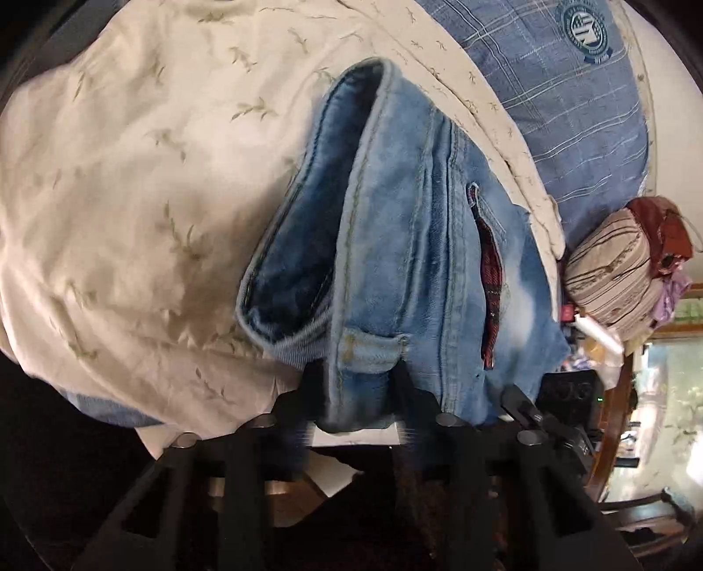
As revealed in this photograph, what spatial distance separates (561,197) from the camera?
1.722 feet

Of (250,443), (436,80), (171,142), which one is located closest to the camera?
(250,443)

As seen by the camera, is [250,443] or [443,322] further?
[443,322]

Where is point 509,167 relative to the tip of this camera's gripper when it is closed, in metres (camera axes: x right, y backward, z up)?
(0.257, -0.228, 0.251)

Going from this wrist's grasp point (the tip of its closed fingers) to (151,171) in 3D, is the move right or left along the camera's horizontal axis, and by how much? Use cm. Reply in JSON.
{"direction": "left", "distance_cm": 9.0}

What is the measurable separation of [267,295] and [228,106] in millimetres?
101

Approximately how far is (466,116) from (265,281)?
322 millimetres

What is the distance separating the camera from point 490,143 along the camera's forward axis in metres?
0.308

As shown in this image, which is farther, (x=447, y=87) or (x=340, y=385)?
(x=447, y=87)

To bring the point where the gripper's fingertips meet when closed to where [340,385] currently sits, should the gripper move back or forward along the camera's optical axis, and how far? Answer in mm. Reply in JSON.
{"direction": "back", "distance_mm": 31}

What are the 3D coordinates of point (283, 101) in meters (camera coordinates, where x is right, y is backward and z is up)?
(-0.039, -0.120, 0.111)

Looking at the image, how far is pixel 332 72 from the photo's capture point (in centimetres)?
13.9

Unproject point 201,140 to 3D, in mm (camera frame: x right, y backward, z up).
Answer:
(-72, -98, 75)

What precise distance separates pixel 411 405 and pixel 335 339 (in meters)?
0.036

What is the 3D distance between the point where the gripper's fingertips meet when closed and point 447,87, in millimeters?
341

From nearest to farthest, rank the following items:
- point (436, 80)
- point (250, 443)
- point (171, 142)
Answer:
point (250, 443) < point (171, 142) < point (436, 80)

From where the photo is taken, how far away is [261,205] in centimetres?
12.2

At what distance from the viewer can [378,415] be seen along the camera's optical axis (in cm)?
11.1

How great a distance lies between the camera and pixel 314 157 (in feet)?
0.409

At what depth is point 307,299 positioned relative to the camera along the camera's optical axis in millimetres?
129

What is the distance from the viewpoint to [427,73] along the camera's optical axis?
0.723ft

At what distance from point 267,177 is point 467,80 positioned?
0.350m

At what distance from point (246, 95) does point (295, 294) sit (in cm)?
11.1

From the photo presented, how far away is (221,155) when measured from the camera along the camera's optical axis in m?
0.105

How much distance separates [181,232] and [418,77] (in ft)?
0.878

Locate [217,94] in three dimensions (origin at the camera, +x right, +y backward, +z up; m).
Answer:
(-0.070, -0.097, 0.105)

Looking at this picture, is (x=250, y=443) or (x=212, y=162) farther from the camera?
(x=212, y=162)
